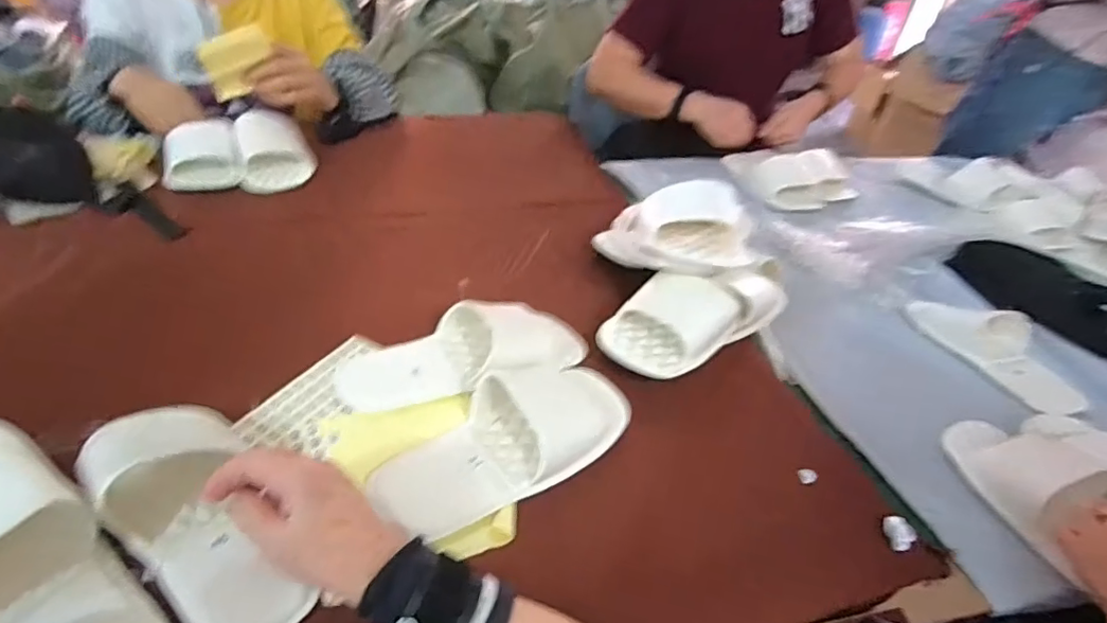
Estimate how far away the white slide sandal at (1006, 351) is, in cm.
79.3
